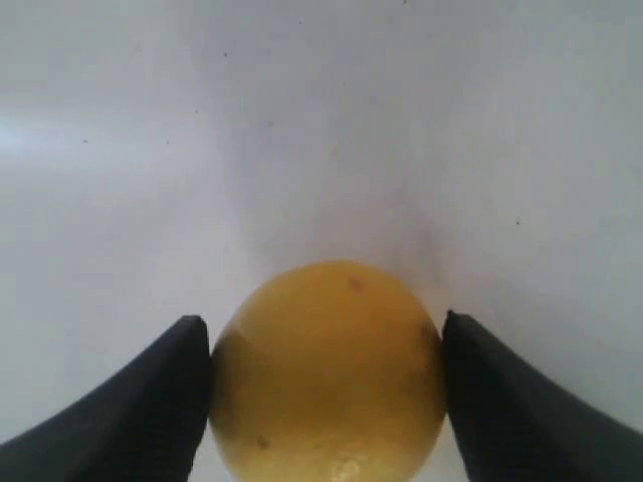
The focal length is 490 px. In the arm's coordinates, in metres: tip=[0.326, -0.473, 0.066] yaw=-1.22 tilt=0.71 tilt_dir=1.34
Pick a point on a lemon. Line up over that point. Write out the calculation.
Lemon: pixel (327, 372)
Going straight down, the gripper lands at: (326, 350)
Error right in the picture ≈ 0.009 m
Error up in the picture ≈ 0.000 m
Picture right, in the arm's axes = (cos(yaw), sin(yaw)) = (cos(-1.22), sin(-1.22)) = (0.344, -0.939)
Picture up, in the arm's axes = (-sin(yaw), cos(yaw)) = (0.939, 0.344)
Move = error right × picture right + error up × picture up = 0.009 × (0.344, -0.939) + 0.000 × (0.939, 0.344) = (0.003, -0.008) m
New position = tip + move = (0.326, -0.473) + (0.003, -0.008) = (0.329, -0.481) m
Distance to move = √(0.003² + (-0.008)²) = 0.009 m
Lined up before moving (within 0.02 m)? 0.009 < 0.02, so yes
